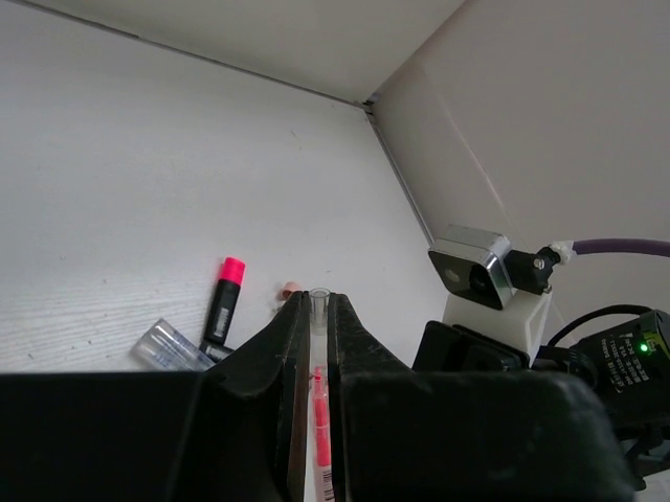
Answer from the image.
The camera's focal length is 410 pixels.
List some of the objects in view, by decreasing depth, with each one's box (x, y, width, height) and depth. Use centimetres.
1. small pink object: [219, 257, 26, 29], 47.6 cm
2. pink marker: [200, 257, 45, 105], 46.3 cm

